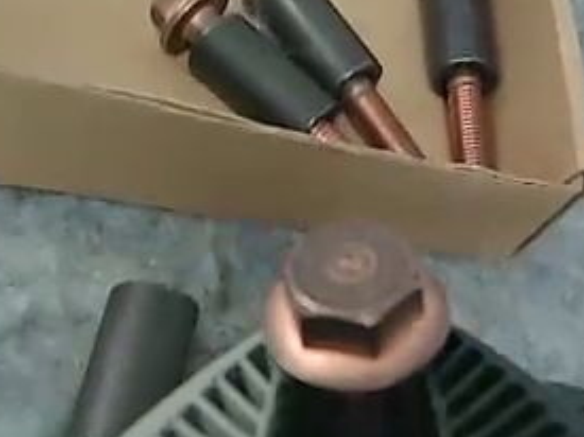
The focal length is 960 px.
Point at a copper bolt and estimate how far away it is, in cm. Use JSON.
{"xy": [357, 306], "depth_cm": 10.8}
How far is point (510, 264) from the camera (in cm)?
21.3
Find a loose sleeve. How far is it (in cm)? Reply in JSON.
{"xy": [132, 363], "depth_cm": 15.5}
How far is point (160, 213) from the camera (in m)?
0.18
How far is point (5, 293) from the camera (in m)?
0.17
